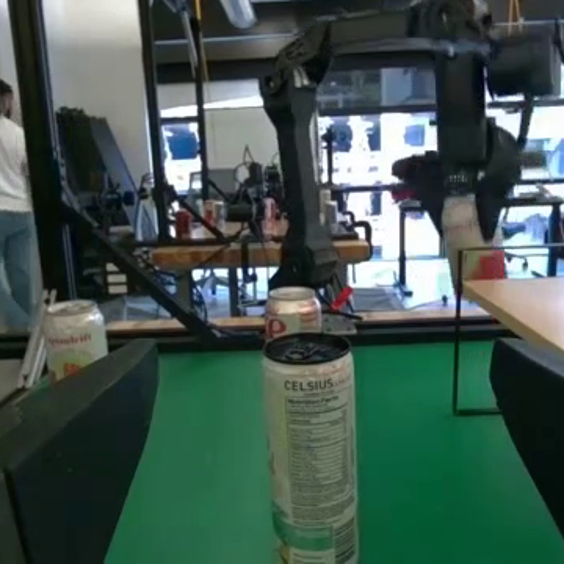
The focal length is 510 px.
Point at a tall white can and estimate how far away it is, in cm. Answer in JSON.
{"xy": [307, 357], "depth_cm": 27.6}
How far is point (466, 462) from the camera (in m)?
0.49
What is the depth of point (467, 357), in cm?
74.5
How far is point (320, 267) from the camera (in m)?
0.75
